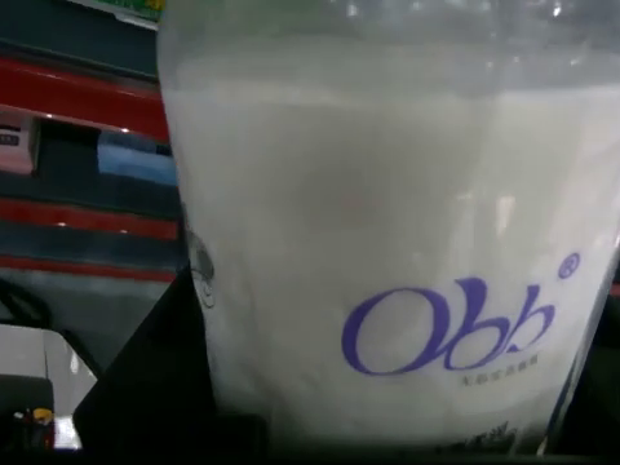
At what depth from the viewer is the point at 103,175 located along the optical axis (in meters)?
0.662

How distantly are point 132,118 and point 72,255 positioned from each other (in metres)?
0.811

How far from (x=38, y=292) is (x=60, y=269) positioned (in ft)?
0.294

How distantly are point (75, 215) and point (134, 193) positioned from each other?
0.090m

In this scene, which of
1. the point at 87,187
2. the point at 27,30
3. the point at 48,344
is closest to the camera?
the point at 27,30

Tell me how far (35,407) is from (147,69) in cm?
77.4

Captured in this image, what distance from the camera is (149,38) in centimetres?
29.3

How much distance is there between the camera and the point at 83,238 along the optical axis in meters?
0.999

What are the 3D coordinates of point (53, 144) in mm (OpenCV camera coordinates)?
(-376, -130, 648)

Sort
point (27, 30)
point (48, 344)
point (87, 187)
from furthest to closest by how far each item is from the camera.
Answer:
point (48, 344)
point (87, 187)
point (27, 30)

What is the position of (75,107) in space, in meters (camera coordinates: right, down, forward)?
(-0.159, -0.085, 0.298)

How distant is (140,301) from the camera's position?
43.45 inches

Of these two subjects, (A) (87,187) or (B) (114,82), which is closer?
(B) (114,82)

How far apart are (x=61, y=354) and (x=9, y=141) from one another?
1.470 ft

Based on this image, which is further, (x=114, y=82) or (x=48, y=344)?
(x=48, y=344)

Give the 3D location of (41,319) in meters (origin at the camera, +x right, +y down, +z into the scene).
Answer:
(-0.599, 0.196, 0.988)

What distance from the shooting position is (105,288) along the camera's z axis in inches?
42.53

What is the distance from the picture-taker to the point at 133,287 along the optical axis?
109.5cm

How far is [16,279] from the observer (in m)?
1.020

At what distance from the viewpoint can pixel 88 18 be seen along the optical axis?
11.12 inches

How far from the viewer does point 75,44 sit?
0.279 metres

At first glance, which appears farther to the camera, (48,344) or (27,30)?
(48,344)

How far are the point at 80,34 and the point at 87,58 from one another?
0.016 meters
